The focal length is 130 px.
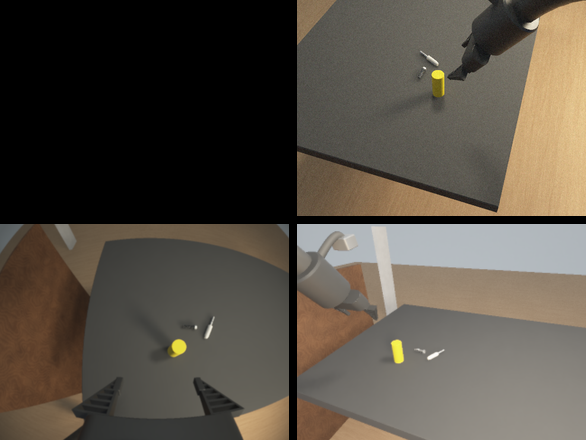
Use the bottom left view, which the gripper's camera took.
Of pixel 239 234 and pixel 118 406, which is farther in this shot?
pixel 239 234

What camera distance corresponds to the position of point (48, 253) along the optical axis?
389 mm

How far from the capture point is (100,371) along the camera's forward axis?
30.3cm

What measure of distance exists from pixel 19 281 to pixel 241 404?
2.484 ft

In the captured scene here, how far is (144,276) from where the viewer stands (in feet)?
1.219

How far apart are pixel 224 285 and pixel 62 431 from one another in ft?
4.627

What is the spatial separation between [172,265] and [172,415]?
421 millimetres

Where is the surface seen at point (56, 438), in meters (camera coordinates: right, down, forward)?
(-0.787, 0.914, 0.723)

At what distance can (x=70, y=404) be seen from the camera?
81.9 centimetres

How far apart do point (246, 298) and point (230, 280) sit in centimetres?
8.2

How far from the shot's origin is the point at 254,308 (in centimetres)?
33.5

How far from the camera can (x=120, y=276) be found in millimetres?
375

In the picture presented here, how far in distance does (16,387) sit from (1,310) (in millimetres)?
234

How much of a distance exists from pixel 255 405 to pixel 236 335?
22.4 cm

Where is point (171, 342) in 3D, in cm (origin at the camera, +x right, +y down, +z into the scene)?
(6.4, 2.5, 31.6)

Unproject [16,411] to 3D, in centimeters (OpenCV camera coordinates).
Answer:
(-137.5, 80.5, 77.7)

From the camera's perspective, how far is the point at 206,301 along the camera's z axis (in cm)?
34.3

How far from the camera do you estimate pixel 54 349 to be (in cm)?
48.9

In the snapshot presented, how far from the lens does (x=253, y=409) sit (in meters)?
0.250
